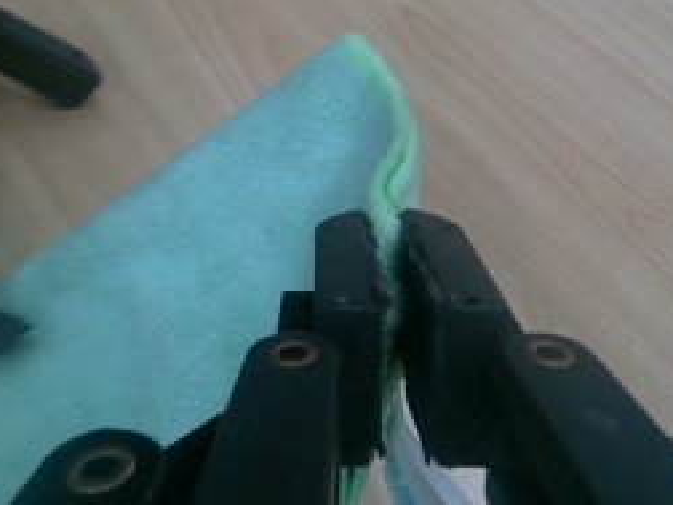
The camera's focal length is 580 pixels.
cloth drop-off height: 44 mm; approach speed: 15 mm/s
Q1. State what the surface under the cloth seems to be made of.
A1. It seems to be made of wood or a wood-look laminate.

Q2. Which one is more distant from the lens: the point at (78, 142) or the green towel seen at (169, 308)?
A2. The point at (78, 142)

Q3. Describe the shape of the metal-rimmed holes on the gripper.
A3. The holes are round.

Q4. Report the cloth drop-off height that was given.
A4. 44 mm

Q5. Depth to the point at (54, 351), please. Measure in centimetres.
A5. ~17.6 centimetres

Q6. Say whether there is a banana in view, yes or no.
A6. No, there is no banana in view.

